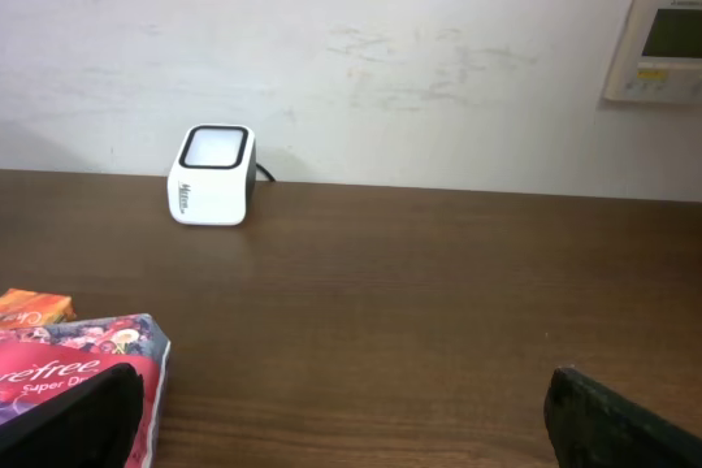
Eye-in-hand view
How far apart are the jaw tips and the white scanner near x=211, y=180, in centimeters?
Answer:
42.4
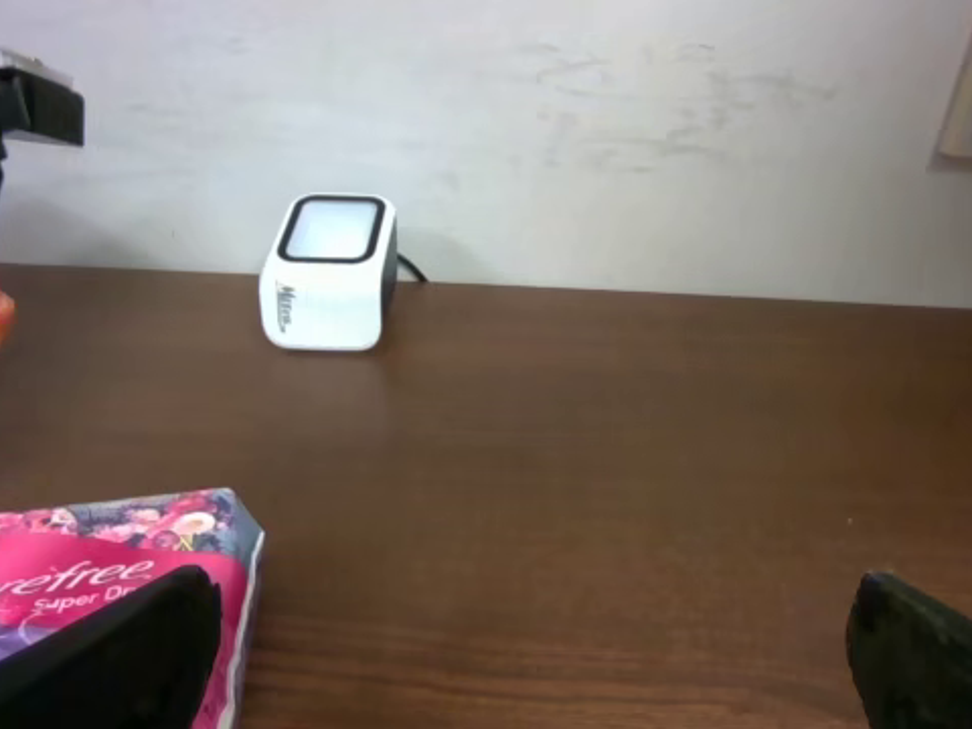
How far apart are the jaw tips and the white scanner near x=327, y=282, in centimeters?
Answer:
42.4
